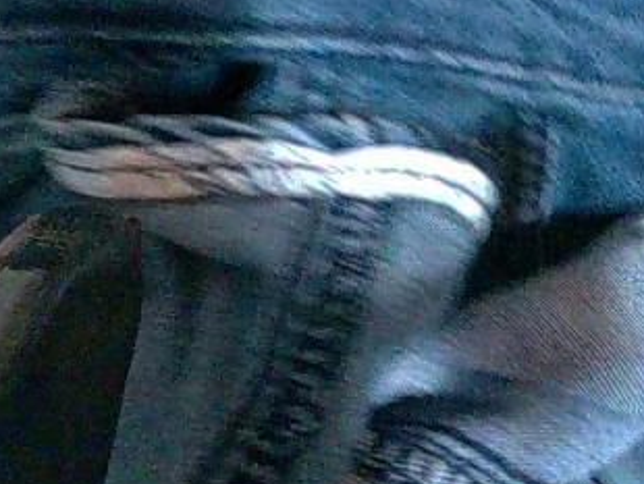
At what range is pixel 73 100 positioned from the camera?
0.127m

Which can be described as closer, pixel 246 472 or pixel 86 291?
pixel 86 291

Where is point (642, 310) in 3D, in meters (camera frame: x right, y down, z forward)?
(0.047, 0.010, 0.121)

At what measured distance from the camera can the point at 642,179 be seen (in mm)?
132

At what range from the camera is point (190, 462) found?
0.132 metres

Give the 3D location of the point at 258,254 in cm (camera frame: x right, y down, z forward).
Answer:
(-0.9, 0.2, 12.3)

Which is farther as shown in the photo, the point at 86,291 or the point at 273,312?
the point at 273,312

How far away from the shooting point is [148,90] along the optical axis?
0.128 meters

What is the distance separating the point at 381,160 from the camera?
12.0 cm

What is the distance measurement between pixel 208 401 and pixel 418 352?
0.032 m

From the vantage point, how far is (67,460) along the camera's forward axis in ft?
0.268

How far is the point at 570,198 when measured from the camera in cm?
13.0

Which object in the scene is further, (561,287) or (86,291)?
(561,287)

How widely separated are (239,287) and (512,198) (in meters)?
0.044

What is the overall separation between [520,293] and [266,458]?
0.046m

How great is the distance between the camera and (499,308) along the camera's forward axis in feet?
0.418

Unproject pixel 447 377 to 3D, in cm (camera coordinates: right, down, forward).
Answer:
(1.9, 2.1, 13.1)

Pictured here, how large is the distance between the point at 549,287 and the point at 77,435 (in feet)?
0.238

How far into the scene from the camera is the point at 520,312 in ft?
0.415

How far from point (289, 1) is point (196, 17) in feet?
0.047

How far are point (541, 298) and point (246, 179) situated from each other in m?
0.048
